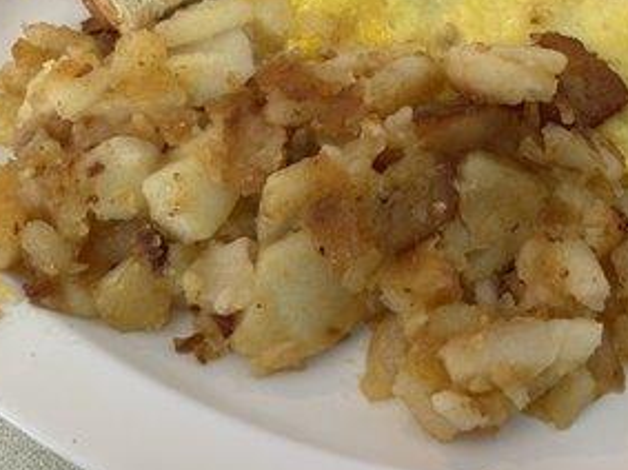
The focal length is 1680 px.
1. I need the length of the diced fried potato located at (520, 355).
1.3 inches
